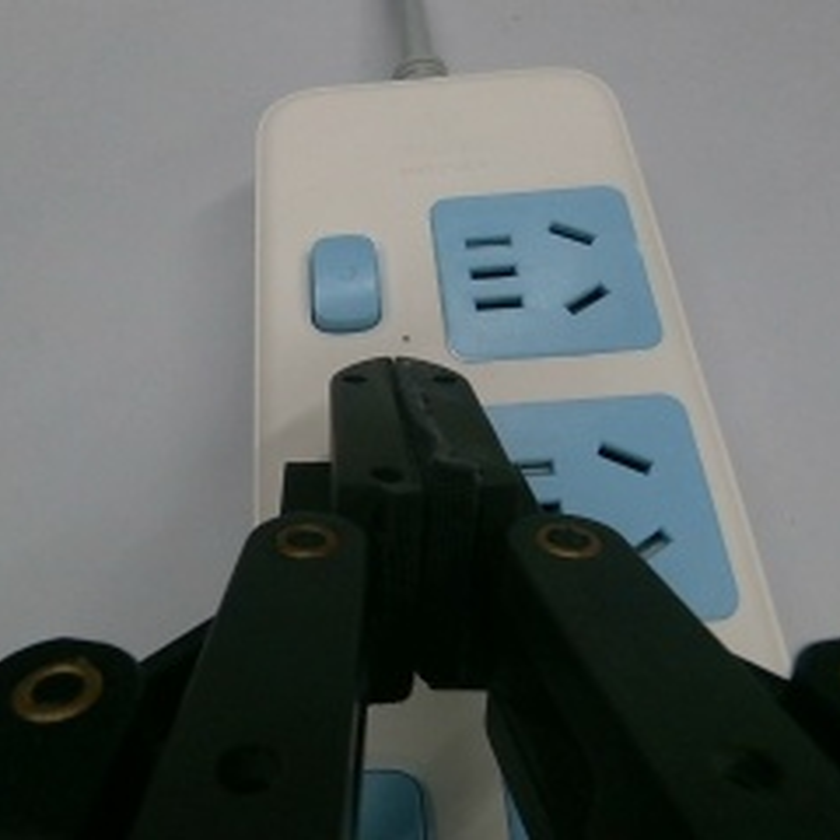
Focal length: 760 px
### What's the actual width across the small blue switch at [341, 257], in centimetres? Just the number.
1.1

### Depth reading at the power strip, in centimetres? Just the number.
13.0

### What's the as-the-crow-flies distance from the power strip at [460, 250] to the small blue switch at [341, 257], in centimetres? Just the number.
2.0

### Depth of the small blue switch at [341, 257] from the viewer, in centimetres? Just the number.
12.9

